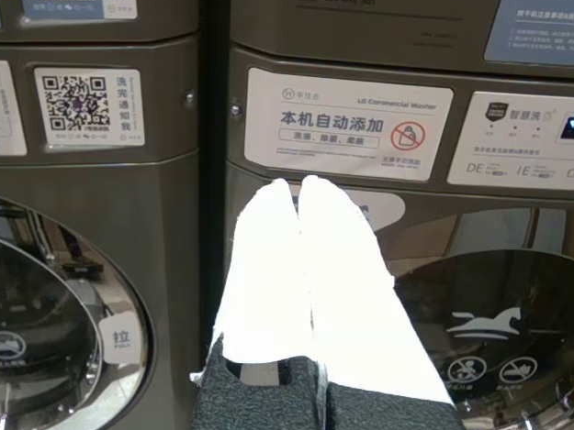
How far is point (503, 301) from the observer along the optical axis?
0.761 m

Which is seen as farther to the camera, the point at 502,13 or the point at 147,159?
the point at 147,159

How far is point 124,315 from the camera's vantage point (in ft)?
2.522

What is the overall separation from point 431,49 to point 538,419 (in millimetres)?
644

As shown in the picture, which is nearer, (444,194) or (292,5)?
(292,5)

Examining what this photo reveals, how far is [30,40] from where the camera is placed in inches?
20.82

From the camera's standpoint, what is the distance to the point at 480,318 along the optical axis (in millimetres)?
777

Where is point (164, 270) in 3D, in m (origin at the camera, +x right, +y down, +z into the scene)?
(-0.154, 0.069, 0.737)

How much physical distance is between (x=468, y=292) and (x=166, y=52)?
0.454 metres

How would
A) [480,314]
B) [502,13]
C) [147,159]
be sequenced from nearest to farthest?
[502,13]
[147,159]
[480,314]

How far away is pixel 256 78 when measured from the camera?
0.567 meters

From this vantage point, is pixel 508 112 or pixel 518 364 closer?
pixel 508 112

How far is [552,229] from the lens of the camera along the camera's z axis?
0.679 m

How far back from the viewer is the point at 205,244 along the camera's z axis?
2.485 ft

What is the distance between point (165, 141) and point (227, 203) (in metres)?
0.102

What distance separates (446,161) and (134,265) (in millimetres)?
380

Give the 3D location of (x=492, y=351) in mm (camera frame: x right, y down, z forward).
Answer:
(273, 183, 818)

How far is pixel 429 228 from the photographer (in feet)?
2.181

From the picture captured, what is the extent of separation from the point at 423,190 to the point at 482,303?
0.213 metres

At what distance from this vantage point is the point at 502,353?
82.3 centimetres

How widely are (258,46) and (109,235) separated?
0.288 metres

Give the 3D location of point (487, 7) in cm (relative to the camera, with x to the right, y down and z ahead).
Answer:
(16.5, -17.3, 51.1)

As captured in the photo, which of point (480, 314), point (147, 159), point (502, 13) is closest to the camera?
point (502, 13)
